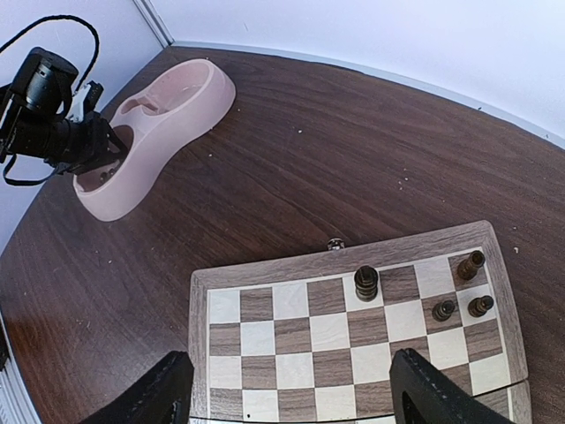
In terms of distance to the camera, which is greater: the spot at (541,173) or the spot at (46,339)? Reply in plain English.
Seen from the camera, of the spot at (541,173) and the spot at (46,339) the further one is the spot at (46,339).
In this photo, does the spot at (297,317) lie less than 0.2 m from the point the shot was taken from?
No.
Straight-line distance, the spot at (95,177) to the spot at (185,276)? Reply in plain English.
From the spot at (95,177) to the spot at (185,276) it is 0.249 m.
